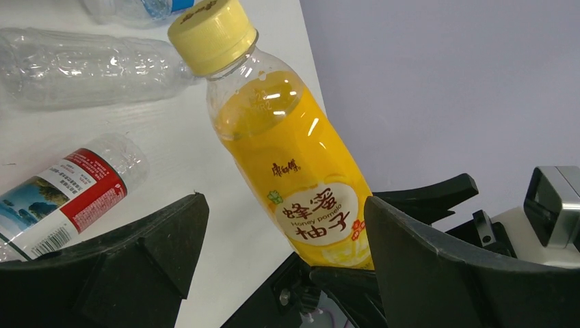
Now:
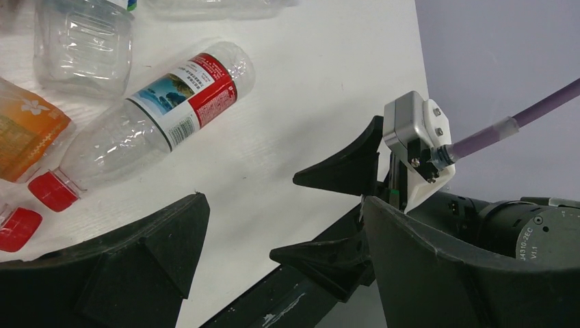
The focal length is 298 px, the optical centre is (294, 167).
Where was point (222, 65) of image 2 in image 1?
[107, 162]
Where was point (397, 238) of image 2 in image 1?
on the gripper
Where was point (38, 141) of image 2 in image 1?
out of view
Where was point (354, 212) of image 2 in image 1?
[270, 281]
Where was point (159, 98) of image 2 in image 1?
[18, 211]
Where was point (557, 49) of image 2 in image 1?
[429, 117]
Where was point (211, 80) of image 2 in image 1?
[92, 182]
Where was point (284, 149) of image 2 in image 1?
hidden
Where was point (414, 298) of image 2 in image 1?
on the gripper
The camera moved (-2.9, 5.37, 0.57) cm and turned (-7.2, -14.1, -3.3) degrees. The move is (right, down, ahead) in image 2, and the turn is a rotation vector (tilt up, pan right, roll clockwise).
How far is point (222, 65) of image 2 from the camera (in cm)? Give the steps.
Same point in image 1: (107, 162)
Lens distortion: small
With the camera's turn undone = (107, 162) rotated by (7.2, 14.1, 3.3) degrees = (197, 119)
Shift in y = 119 - 65 = 54 px
Pixels from centre = 119 - 167 = -48 px
Depth = (focal length * move down - pixels from centre * move ahead) / shift = (298 * 5.37 - (-48) * 0.57) / 54 = (1600.26 - (-27.36)) / 54 = 1627.62 / 54 = 30.1 cm
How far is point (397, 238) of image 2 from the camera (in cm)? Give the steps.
Same point in image 1: it moves with the camera, so can't triangulate
Depth by eye ≈ 9.8 cm
